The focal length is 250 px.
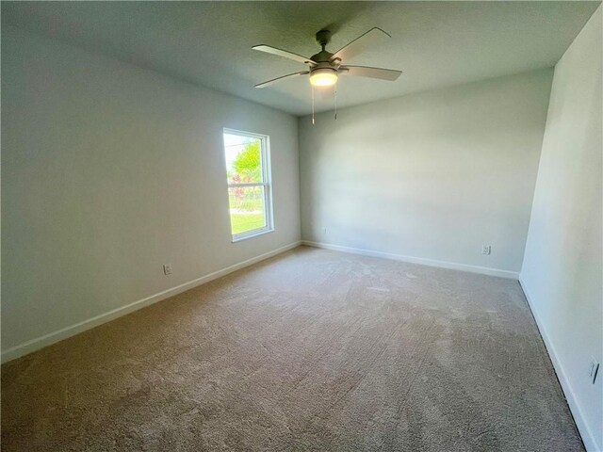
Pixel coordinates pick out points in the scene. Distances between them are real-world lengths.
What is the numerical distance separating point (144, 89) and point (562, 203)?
381 centimetres

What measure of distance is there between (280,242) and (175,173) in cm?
217

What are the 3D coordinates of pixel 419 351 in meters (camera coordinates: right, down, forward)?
(0.90, 0.96, 1.94)

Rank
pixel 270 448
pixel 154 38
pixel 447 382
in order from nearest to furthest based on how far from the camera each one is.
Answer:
pixel 270 448 → pixel 447 382 → pixel 154 38

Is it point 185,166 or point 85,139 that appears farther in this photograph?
point 185,166

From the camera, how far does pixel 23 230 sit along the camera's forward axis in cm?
189

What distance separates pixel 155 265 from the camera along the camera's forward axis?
275cm

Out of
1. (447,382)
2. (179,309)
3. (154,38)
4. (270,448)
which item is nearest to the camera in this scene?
(270,448)

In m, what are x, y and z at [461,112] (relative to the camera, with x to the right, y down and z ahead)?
(2.03, -1.44, 3.24)

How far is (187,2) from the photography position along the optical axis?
1574mm

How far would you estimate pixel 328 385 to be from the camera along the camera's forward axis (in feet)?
5.37

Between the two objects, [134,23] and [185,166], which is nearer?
[134,23]

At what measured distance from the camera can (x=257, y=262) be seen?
4.03 meters

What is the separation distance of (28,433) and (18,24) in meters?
2.58

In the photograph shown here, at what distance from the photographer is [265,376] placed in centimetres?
173

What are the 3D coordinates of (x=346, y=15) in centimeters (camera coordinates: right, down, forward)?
(30, -143, 173)

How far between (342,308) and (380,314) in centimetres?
37

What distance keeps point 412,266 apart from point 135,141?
12.3 feet

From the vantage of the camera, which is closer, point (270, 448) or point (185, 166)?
point (270, 448)

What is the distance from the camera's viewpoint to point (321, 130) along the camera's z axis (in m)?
4.38

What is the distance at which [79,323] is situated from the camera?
7.35 ft

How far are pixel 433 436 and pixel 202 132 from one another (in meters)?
3.38

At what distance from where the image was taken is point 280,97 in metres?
3.48
